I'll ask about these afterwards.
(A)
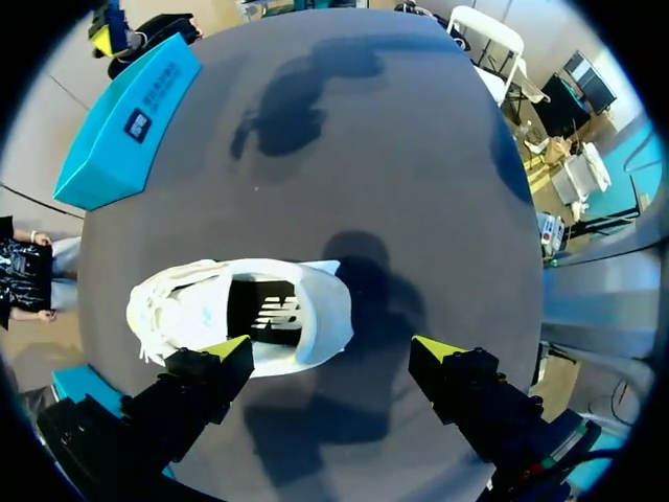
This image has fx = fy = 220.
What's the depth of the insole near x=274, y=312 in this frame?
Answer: The depth is 18.6 centimeters.
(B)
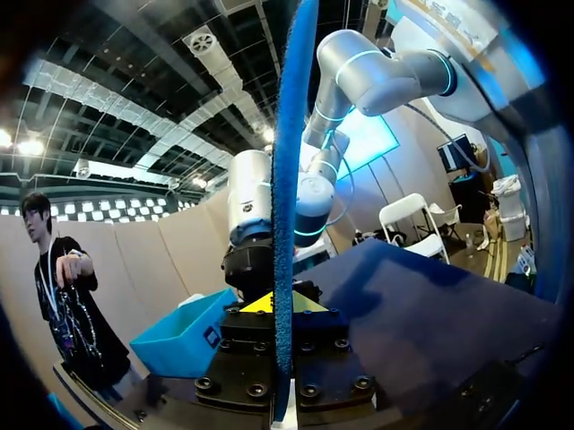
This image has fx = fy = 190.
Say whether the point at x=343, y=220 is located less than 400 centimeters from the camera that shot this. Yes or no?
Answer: Yes.
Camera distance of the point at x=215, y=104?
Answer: The camera is 418.1 centimeters from the point at x=215, y=104.
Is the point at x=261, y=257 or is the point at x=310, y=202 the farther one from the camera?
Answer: The point at x=310, y=202 sits farther back.
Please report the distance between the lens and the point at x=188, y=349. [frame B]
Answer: 32.9 centimeters or so.
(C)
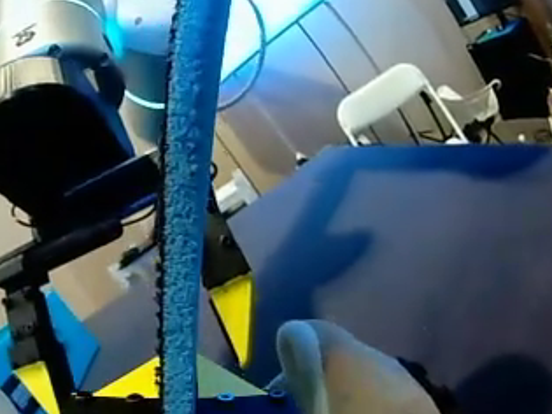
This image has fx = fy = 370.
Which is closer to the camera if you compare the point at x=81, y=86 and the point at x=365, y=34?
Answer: Pretty sure it's the point at x=81, y=86.
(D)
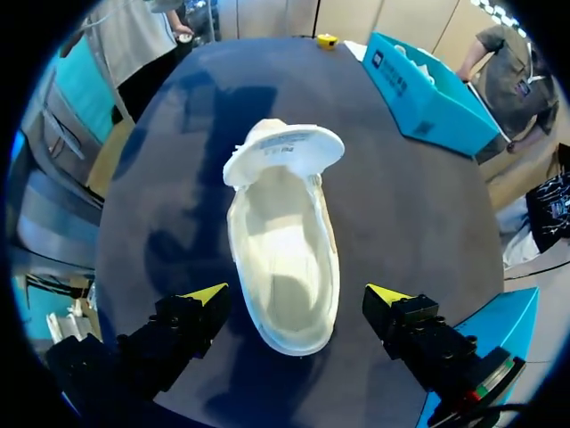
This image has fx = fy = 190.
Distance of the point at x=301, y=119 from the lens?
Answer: About 31.6 centimeters from the camera.
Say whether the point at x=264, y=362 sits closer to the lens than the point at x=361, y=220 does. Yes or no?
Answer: Yes.
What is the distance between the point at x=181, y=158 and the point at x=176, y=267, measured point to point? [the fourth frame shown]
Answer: Close to 18.7 centimeters.
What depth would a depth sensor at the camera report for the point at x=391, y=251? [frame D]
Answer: Approximately 25.2 centimeters.
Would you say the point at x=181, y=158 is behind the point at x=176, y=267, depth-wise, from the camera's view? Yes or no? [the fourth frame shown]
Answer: Yes.
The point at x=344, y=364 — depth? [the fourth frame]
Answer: Approximately 19.8 centimeters.
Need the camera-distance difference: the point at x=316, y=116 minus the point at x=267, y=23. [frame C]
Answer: 48.5 centimeters farther.
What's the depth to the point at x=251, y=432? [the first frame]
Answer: Somewhere near 20.7 centimeters.
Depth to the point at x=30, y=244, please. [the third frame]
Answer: Roughly 16.8 centimeters from the viewpoint.
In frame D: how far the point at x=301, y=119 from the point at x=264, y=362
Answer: They're about 39.8 centimeters apart.
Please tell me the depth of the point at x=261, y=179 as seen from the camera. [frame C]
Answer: Depth: 222.6 centimeters.
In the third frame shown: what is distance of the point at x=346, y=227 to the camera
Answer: Maybe 46.8 centimeters.
